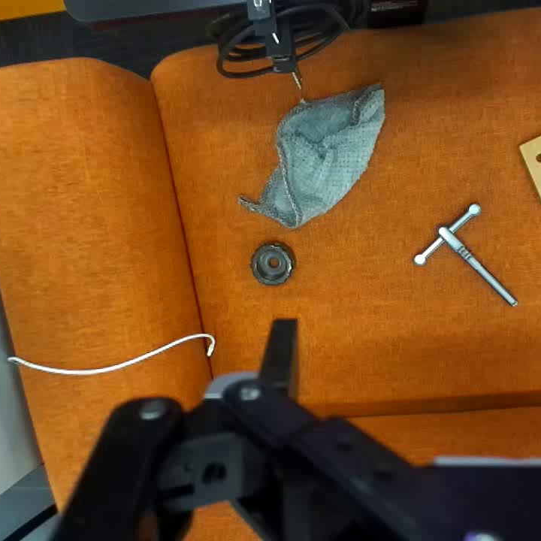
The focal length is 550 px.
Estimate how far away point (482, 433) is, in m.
0.731
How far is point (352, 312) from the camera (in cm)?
80.8
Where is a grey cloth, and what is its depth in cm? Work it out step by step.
Pixel: (327, 132)
Edges: (281, 222), (353, 90)
Apparent size = sqrt((353 - 281)^2 + (222 - 90)^2) = 150 px
Actual size ≈ 20.5 cm
Depth = focal length * actual size / apparent size = 550 * 20.5 / 150 = 75.2 cm
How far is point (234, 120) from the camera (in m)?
0.773
